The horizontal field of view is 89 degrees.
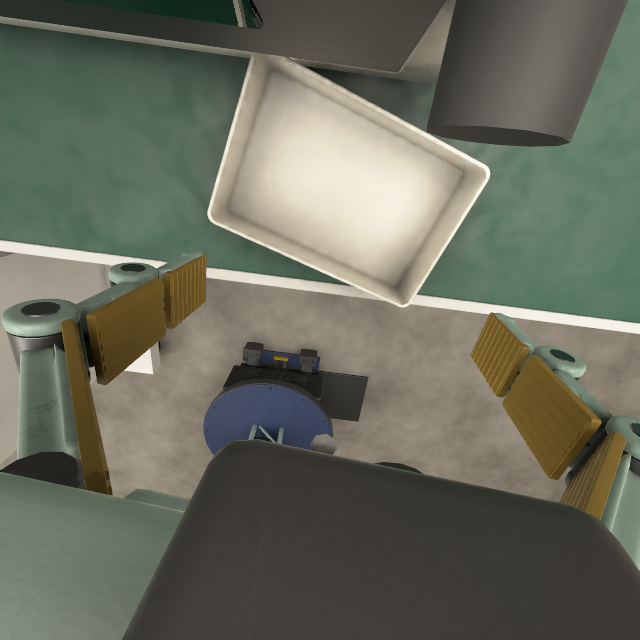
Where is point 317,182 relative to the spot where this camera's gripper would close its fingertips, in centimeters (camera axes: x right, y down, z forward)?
(-1.6, -11.0, 7.3)

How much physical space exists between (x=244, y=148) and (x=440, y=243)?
6.97 inches

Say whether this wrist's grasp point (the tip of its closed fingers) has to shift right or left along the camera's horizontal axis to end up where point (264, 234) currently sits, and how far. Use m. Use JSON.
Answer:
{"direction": "left", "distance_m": 0.062}

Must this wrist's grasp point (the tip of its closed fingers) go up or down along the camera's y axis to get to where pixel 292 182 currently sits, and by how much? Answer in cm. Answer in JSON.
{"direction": "up", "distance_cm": 11.0}

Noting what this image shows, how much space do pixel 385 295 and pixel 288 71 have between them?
18.1cm

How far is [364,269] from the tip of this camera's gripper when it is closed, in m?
0.115

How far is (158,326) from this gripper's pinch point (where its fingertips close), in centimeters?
10.5

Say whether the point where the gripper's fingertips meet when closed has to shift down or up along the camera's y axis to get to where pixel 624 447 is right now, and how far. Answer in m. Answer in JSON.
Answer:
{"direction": "down", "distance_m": 0.052}

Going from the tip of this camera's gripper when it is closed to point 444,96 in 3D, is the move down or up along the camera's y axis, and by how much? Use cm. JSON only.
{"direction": "up", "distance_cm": 5.8}

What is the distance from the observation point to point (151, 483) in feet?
5.740

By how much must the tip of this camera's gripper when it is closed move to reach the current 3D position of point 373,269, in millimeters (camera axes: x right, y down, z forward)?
(37, -39, 105)

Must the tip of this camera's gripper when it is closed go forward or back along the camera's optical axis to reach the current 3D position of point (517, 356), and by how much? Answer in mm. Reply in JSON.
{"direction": "back", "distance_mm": 43}

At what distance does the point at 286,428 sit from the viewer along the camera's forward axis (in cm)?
119.1

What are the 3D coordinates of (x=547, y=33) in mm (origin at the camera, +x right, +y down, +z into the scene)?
(56, -70, 79)

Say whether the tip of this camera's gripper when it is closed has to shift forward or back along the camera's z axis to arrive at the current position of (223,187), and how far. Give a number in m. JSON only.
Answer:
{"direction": "forward", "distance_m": 0.047}

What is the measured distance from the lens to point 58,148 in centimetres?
27.7

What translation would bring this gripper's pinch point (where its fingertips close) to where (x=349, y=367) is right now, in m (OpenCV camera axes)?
(0.112, 0.212, 1.168)

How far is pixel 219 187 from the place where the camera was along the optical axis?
0.794 feet

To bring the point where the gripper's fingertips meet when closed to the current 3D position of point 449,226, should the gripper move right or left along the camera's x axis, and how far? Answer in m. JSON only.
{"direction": "right", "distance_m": 0.088}

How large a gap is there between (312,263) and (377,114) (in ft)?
0.374
